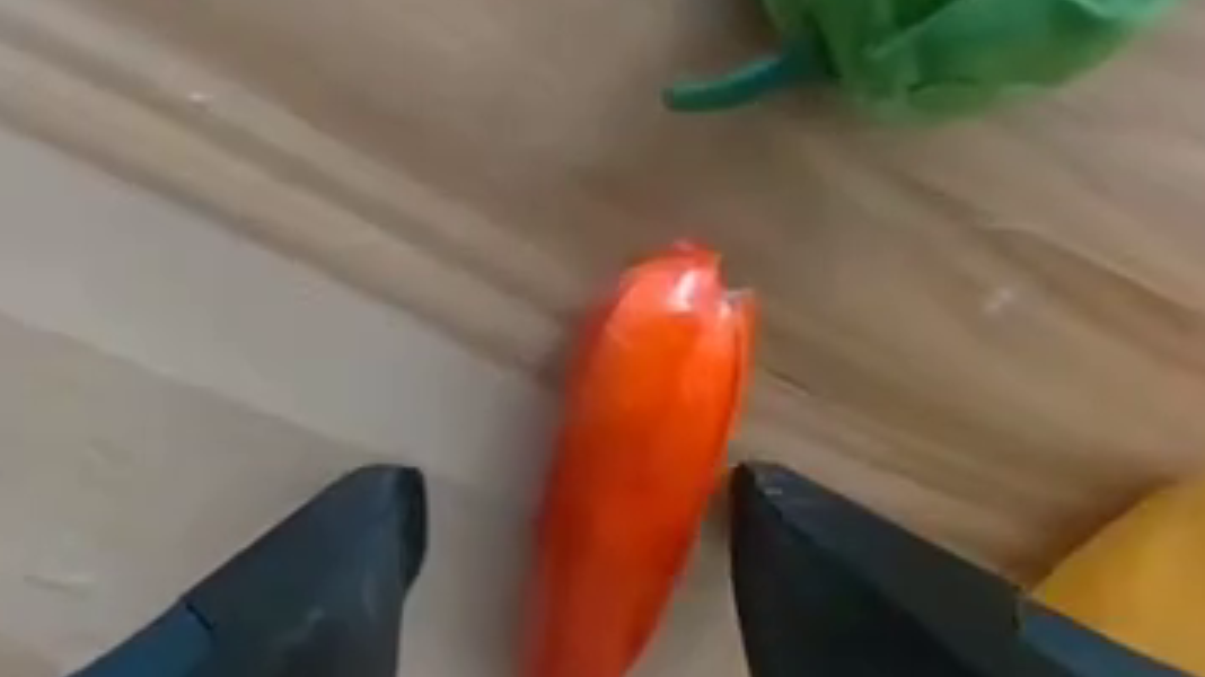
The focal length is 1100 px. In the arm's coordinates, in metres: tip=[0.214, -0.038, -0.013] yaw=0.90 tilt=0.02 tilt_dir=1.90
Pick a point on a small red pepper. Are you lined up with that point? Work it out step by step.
Small red pepper: pixel (665, 353)
Spot straight below the gripper: (581, 509)
Gap right in the image ≈ 0.005 m
Gap up in the image ≈ 0.019 m
Image right, in the arm's axes = (cos(yaw), sin(yaw)) = (cos(0.90), sin(0.90)) = (0.622, 0.783)
Image up, in the arm's axes = (-sin(yaw), cos(yaw)) = (-0.783, 0.622)
Move = gap right * image right + gap up * image up = 0.005 * (0.622, 0.783) + 0.019 * (-0.783, 0.622) = (-0.012, 0.016) m
Goal = tip + move = (0.214, -0.038) + (-0.012, 0.016) = (0.202, -0.022) m
Distance to move = sqrt((-0.012)^2 + 0.016^2) = 0.02000 m
Lined up (within 0.02 m)? 0.02000 >= 0.02, so no
